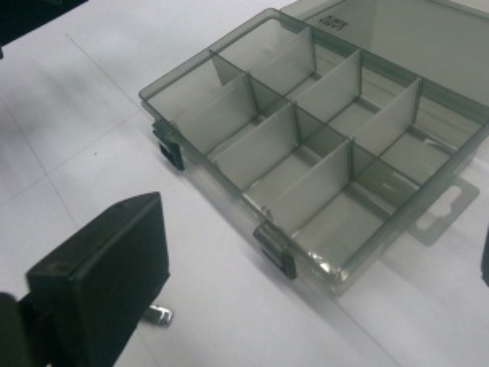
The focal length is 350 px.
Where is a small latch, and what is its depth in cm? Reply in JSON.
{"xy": [269, 235], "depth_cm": 17.9}
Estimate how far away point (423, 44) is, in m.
0.290
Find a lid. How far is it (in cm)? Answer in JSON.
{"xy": [488, 52], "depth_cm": 27.2}
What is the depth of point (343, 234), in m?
0.210
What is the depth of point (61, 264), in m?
0.060
